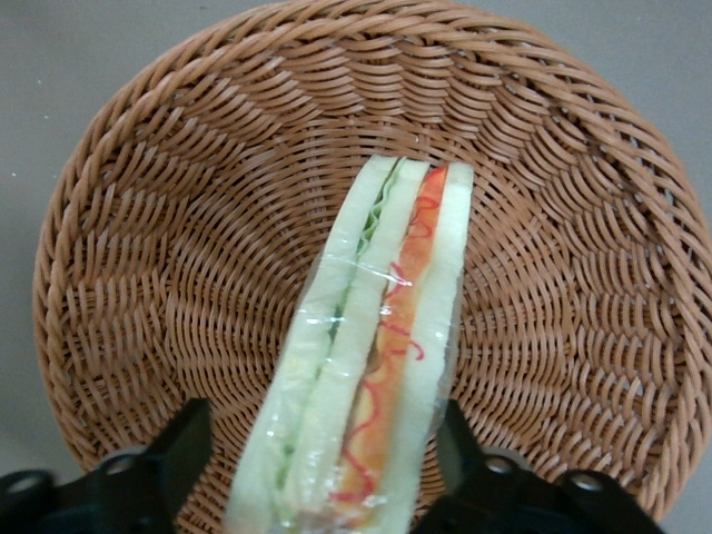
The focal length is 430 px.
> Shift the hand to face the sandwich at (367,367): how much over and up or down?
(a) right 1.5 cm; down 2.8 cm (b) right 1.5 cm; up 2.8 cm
b
